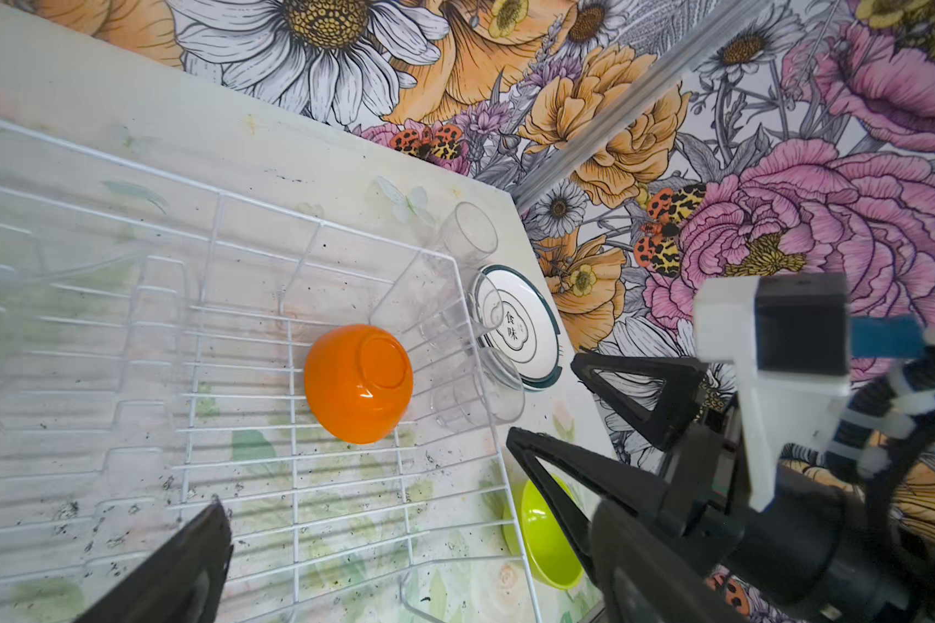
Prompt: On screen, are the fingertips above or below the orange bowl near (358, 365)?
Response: The fingertips appear below the orange bowl near (358, 365) in the photo.

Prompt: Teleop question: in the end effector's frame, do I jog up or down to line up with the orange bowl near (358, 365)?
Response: In the tool frame, pointing straight at the orange bowl near (358, 365) requires the gripper to move down.

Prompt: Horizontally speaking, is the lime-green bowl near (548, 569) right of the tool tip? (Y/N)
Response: Y

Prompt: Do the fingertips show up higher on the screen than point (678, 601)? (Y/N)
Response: Y.

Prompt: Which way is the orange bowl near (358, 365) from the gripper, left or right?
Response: My answer: left.

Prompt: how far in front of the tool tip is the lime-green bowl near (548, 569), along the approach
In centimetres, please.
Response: Close to 18.9 centimetres.

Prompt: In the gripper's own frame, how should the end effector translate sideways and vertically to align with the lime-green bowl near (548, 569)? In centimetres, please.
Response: The gripper should go 15.7 centimetres right and 33.7 centimetres down.

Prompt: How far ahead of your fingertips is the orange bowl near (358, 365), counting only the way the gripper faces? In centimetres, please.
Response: I'd say 22.8 centimetres.

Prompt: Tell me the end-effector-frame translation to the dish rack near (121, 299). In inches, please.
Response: The TCP reaches the dish rack near (121, 299) after a tool-frame translation of 9.7 inches left, 1.7 inches down and 9.1 inches forward.

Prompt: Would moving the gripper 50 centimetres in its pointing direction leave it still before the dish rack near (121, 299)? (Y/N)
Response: N

